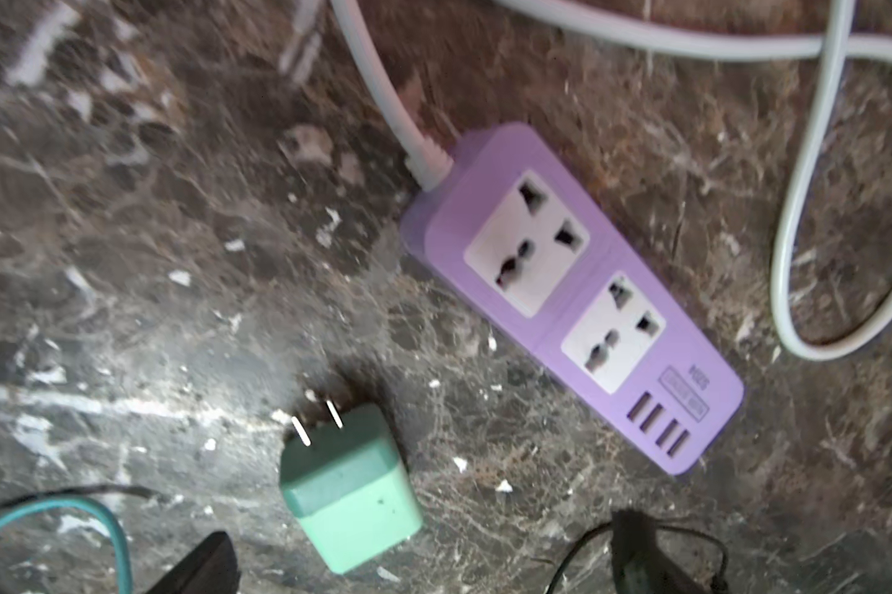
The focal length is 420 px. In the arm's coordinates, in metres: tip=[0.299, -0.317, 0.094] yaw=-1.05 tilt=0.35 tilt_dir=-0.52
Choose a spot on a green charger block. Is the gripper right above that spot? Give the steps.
Green charger block: at (343, 478)
Spot straight below the gripper: (366, 400)
Offset right in the image ≈ -0.013 m
Offset up in the image ≈ -0.017 m
Image right, in the arm's axes = (cos(yaw), sin(yaw)) = (cos(-1.05), sin(-1.05)) = (0.498, -0.867)
Image up, in the arm's axes = (-sin(yaw), cos(yaw)) = (0.867, 0.498)
Move = offset right × image right + offset up × image up = -0.013 × (0.498, -0.867) + (-0.017) × (0.867, 0.498) = (-0.021, 0.003) m
Goal = tip + move = (0.299, -0.317) + (-0.021, 0.003) = (0.278, -0.314) m
Distance to move = √((-0.021)² + 0.003²) = 0.021 m
Lined up (within 0.02 m)? 0.021 ≥ 0.02, so no
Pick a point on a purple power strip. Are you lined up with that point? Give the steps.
Purple power strip: at (677, 398)
Spot straight below the gripper: (366, 400)
Offset right in the image ≈ 0.123 m
Offset up in the image ≈ -0.005 m
Image right, in the arm's axes = (cos(yaw), sin(yaw)) = (cos(-1.05), sin(-1.05)) = (0.498, -0.867)
Image up, in the arm's axes = (-sin(yaw), cos(yaw)) = (0.867, 0.498)
Move = offset right × image right + offset up × image up = 0.123 × (0.498, -0.867) + (-0.005) × (0.867, 0.498) = (0.057, -0.109) m
Goal = tip + move = (0.299, -0.317) + (0.057, -0.109) = (0.356, -0.426) m
Distance to move = √(0.057² + (-0.109)²) = 0.123 m
Lined up (within 0.02 m)? 0.123 ≥ 0.02, so no
